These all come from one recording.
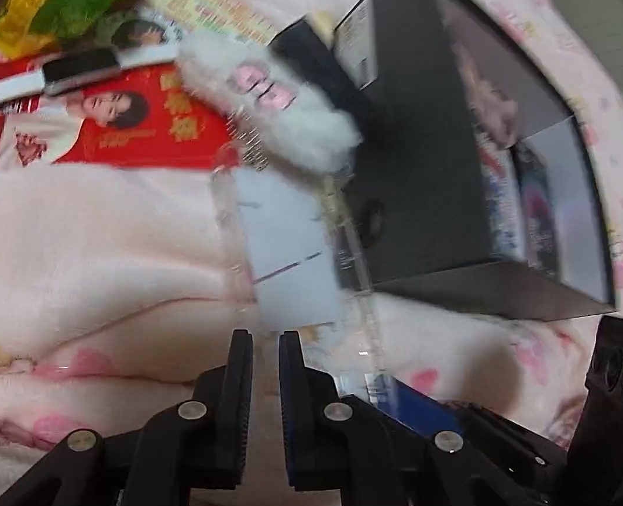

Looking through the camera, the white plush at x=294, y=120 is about 6.6 in away.
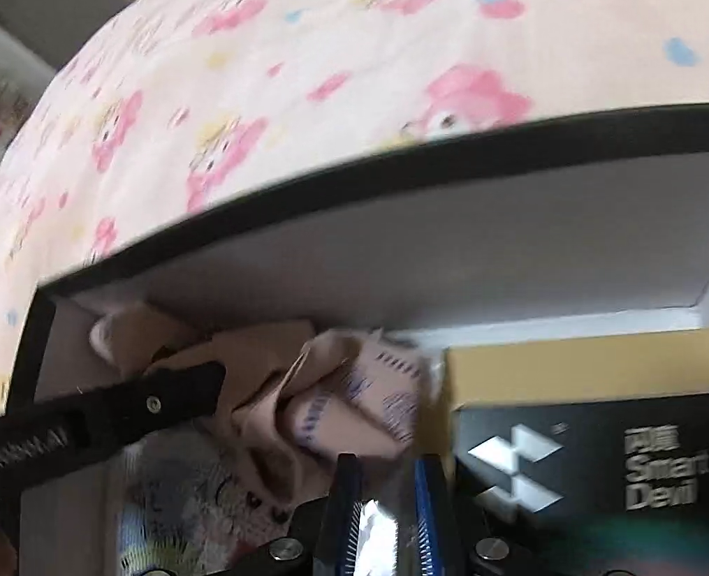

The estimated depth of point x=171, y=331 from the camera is 7.0 in.
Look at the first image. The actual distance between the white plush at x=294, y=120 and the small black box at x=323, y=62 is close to 1.5 in.
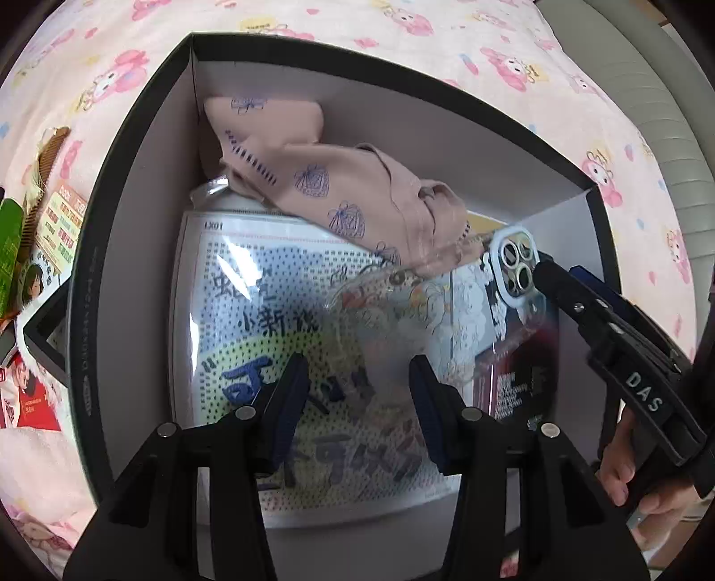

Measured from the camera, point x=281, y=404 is 3.4 in away.
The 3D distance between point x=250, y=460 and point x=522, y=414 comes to 8.5 in.
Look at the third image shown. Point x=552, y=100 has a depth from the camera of 8.8 in.
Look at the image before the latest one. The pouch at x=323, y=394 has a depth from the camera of 5.7 in.
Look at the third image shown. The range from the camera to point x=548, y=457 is 2.1 in.
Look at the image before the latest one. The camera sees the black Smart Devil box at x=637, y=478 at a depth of 3.6 in.
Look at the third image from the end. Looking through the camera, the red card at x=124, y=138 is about 6.1 in away.
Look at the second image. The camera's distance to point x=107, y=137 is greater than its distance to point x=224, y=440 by 9.5 in.
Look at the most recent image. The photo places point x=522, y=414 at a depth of 7.3 in.
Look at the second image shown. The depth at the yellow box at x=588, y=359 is 5.1 in.
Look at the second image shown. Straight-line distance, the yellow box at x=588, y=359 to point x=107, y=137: 19.0 in.
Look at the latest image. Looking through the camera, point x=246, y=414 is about 3.1 in away.
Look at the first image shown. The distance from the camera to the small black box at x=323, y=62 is 6.6 in.
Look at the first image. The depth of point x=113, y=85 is 6.2 in.
